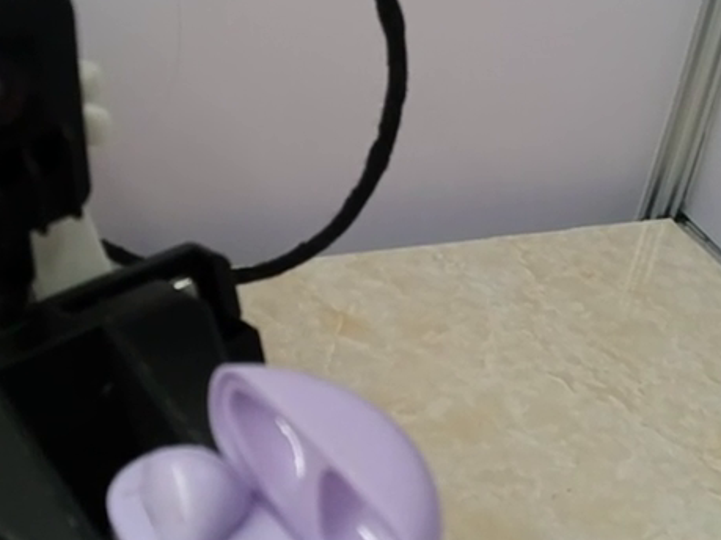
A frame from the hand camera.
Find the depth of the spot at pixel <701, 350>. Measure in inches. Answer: It's 25.5in away.
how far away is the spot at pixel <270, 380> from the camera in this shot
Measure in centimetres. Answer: Somewhere near 11.0cm.
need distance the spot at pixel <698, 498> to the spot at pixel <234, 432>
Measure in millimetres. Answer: Close to 482mm.
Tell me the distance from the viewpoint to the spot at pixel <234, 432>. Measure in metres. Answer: Maybe 0.119m.
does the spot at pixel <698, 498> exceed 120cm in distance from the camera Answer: No.
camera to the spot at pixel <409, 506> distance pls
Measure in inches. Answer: Looks like 3.9in.
